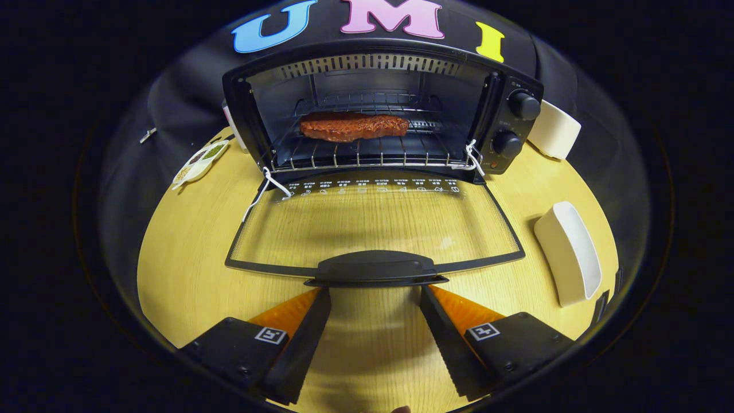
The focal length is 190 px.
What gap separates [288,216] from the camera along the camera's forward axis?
0.203 m

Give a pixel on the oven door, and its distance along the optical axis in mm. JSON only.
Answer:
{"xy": [373, 230], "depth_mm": 191}

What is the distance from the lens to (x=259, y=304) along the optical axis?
0.142 m

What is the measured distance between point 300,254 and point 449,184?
0.202 m

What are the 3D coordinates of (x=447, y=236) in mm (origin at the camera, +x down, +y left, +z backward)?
(27, -78, -184)

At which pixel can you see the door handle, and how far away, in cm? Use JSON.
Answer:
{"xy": [375, 268], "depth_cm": 12.5}

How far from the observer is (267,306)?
142 millimetres

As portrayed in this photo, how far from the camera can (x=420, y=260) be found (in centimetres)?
12.8

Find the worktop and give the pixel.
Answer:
(190, 241)

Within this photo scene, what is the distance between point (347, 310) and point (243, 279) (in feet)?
0.391

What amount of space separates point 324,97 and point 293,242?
1.031 ft

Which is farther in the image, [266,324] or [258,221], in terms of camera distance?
[258,221]

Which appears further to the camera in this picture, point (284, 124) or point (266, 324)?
point (284, 124)

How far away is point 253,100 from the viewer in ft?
0.417

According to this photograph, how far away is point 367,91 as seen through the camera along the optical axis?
0.953 ft

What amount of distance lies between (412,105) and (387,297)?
1.243 feet

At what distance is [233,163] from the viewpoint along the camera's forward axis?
286 mm

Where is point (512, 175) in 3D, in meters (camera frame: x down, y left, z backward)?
(-0.077, -0.243, -0.251)

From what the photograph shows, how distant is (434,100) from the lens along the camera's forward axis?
0.864 feet

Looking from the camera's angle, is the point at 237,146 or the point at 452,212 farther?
the point at 237,146

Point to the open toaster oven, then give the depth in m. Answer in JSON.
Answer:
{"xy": [516, 135], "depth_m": 0.154}
